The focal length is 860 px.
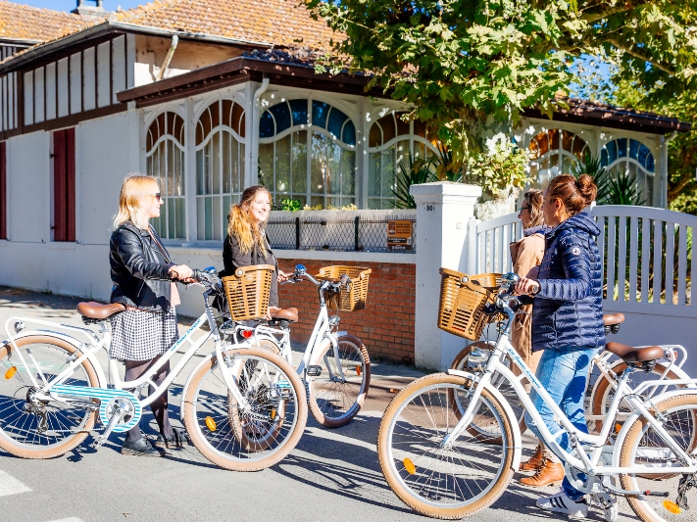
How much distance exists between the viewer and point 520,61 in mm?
9394

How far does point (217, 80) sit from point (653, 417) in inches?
406

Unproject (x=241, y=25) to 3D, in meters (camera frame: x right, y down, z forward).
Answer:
(-2.02, -4.44, 16.19)

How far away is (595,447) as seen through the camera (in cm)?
443

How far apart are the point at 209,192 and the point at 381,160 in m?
3.16

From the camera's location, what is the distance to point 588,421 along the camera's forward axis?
5115 millimetres

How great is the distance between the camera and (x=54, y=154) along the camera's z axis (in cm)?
1929

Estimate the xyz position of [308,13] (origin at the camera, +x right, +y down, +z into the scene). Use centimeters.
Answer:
(-88, -541, 1869)

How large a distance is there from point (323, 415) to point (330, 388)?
0.69 feet

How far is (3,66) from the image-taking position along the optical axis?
18.8 metres

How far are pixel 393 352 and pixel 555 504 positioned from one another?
5275 mm

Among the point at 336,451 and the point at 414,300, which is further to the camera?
the point at 414,300

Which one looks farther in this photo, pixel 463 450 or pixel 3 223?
pixel 3 223

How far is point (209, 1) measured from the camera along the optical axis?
1676cm

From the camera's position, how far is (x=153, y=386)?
5.48 metres

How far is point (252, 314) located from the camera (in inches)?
203

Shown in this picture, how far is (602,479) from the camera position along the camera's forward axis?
4363 mm

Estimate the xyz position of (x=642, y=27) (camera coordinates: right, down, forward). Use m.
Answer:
(3.65, -2.89, 10.56)

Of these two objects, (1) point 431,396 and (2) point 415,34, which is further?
(2) point 415,34

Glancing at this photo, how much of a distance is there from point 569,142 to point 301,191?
22.1 feet

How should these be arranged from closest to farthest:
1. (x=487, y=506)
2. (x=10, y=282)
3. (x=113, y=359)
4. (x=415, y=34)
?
1. (x=487, y=506)
2. (x=113, y=359)
3. (x=415, y=34)
4. (x=10, y=282)

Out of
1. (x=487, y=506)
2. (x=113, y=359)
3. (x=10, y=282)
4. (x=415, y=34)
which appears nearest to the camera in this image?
(x=487, y=506)

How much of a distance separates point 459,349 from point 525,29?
3481 millimetres
